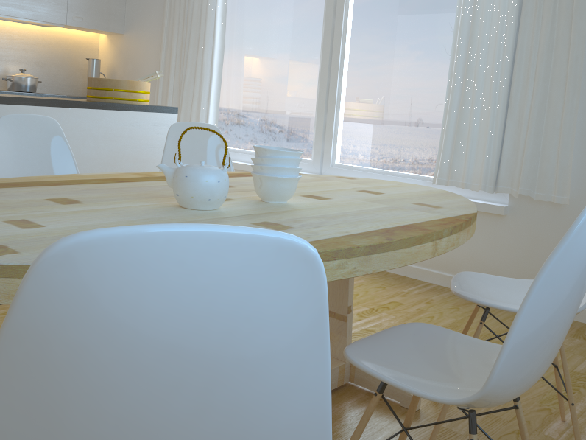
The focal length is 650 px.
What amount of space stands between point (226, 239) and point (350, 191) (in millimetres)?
1750

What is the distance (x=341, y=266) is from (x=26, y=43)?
16.7ft

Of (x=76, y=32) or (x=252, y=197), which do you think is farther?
(x=76, y=32)

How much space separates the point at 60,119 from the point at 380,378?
8.27 ft

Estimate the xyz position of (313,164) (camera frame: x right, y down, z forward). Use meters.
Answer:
(0.15, -0.40, 4.66)

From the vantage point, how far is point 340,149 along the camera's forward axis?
14.9ft

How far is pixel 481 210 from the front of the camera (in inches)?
150

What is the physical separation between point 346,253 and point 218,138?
1.83 meters

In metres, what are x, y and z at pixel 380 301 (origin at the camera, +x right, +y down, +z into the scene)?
(0.47, 0.43, 3.61)

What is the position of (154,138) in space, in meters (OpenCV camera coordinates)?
(-0.83, -0.48, 3.82)

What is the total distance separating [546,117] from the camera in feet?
11.5

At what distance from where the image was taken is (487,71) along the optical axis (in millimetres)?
3646

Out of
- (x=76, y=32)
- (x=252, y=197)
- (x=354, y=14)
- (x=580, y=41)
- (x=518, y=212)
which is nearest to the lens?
(x=252, y=197)

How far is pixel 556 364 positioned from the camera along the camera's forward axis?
2308 millimetres

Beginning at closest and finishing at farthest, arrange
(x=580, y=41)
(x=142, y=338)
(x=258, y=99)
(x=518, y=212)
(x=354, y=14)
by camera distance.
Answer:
(x=142, y=338) → (x=580, y=41) → (x=518, y=212) → (x=354, y=14) → (x=258, y=99)

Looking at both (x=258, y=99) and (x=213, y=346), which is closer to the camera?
(x=213, y=346)

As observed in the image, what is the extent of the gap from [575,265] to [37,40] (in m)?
5.44

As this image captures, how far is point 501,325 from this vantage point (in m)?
3.39

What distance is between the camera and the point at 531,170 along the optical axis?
3.54m

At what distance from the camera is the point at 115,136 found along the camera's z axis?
3597 millimetres

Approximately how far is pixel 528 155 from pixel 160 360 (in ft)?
10.8

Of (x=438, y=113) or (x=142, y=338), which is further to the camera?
(x=438, y=113)

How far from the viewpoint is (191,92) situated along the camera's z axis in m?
5.16
